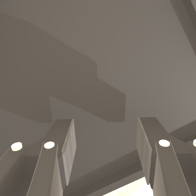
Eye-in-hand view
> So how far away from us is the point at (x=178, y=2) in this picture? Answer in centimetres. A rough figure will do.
roughly 10 cm
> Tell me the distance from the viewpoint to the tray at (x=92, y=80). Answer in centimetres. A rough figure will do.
roughly 12 cm
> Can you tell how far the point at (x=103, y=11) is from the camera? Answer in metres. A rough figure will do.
roughly 0.10 m
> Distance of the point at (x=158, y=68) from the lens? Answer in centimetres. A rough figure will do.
roughly 11 cm
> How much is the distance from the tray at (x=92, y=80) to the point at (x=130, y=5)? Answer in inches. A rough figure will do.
roughly 2 in
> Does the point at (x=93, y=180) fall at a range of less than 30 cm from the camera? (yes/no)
yes
